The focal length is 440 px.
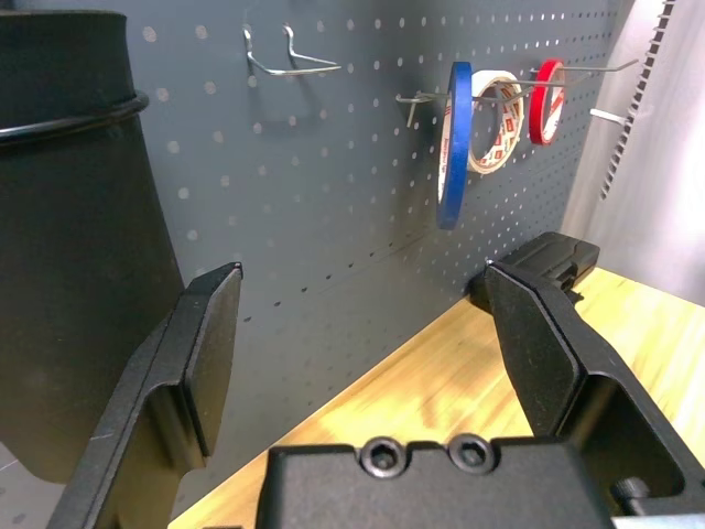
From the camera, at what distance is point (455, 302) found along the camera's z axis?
50.3cm

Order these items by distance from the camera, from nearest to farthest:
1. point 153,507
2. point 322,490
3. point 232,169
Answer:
point 322,490, point 153,507, point 232,169

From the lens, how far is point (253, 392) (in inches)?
11.94

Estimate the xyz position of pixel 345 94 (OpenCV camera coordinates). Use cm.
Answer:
(-0.3, -10.1, 25.3)

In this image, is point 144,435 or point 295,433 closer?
point 144,435

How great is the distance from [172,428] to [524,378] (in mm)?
79

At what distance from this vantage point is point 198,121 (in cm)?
20.7

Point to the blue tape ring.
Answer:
[453, 144]

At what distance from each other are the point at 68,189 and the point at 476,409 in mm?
372

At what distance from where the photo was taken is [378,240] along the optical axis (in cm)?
33.6

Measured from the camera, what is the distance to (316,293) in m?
0.31

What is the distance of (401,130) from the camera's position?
302 millimetres

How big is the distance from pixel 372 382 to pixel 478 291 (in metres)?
0.18

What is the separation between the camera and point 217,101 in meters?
0.21

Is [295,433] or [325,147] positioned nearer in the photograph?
[325,147]

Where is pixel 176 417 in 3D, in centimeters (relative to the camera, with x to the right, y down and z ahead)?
(-3.4, 2.9, 8.4)

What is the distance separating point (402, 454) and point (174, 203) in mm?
188

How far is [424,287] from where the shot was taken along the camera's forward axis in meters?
0.43
